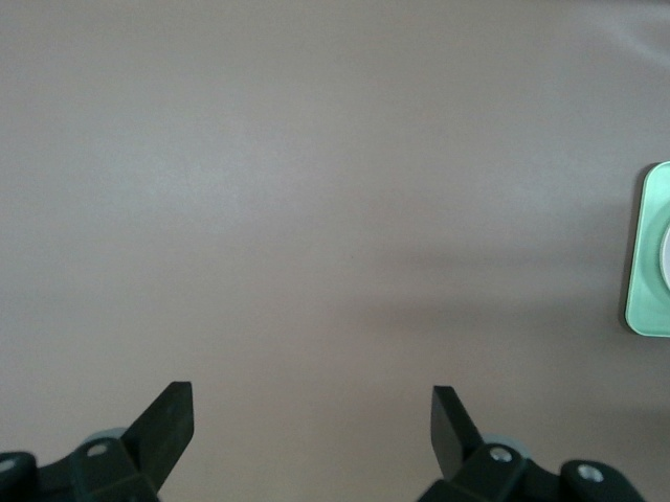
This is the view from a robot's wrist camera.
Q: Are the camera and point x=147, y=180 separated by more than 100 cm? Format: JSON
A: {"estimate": false}
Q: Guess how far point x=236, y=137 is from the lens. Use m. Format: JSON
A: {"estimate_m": 0.595}
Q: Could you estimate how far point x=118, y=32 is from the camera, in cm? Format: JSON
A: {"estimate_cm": 57.9}
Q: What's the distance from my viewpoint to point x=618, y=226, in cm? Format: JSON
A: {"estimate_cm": 61.2}
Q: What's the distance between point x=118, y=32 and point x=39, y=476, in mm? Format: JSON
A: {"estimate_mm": 655}
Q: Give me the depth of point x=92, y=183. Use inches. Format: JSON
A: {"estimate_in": 23.6}
